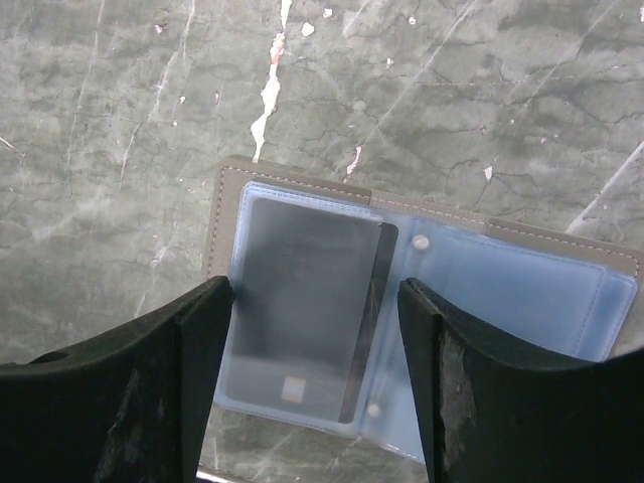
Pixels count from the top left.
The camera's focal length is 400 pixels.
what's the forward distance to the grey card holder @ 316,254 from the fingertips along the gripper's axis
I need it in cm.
1.0 cm
